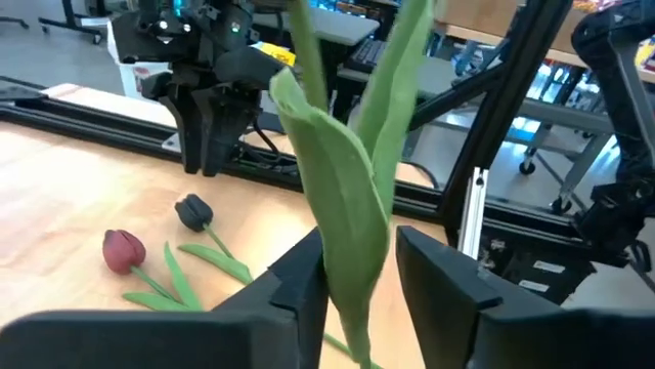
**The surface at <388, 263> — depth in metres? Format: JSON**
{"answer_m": 0.440}

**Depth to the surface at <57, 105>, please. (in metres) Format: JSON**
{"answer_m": 0.568}

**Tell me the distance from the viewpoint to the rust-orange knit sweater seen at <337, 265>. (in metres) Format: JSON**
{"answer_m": null}

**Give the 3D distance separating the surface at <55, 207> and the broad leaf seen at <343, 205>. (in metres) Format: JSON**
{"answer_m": 0.473}

